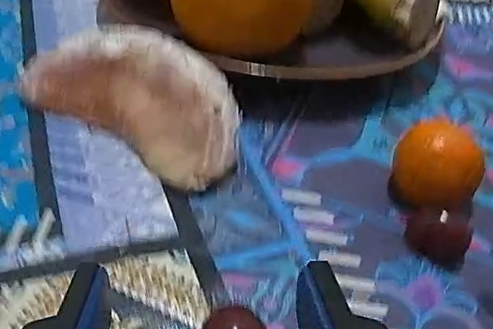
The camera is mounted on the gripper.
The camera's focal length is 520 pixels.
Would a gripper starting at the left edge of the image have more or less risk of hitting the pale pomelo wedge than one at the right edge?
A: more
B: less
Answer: A
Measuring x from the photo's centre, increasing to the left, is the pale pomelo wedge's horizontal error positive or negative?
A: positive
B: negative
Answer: A
